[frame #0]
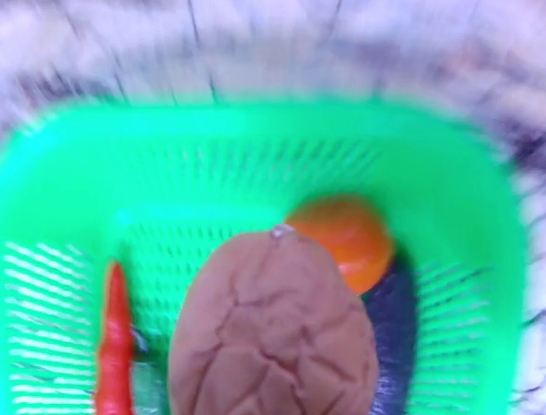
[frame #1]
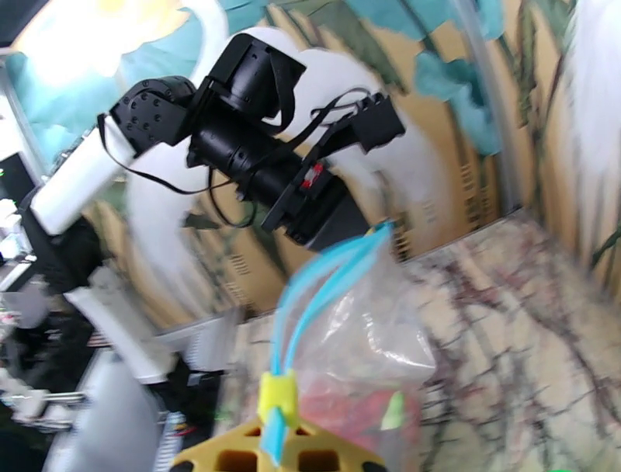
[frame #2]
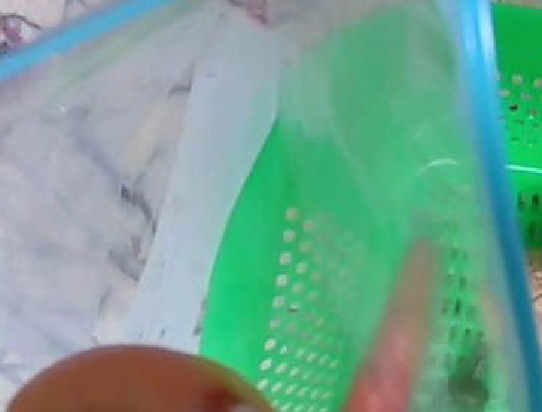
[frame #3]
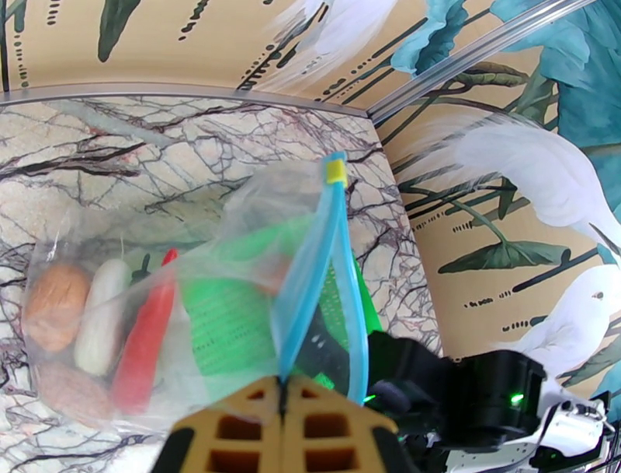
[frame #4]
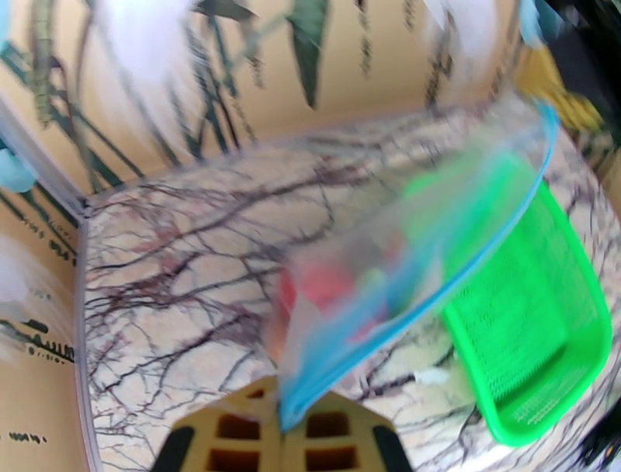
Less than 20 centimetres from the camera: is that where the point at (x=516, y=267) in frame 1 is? no
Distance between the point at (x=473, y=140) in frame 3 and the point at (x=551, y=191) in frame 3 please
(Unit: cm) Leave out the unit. 22.6
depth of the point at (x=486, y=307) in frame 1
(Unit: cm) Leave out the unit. 41.2
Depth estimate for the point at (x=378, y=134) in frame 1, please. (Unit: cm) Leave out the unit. 24.3
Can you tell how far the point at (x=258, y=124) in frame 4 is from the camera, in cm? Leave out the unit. 57.2
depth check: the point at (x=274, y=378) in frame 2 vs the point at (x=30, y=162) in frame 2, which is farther point at (x=30, y=162) in frame 2
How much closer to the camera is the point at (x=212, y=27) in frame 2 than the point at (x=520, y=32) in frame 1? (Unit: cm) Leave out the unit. 4.4
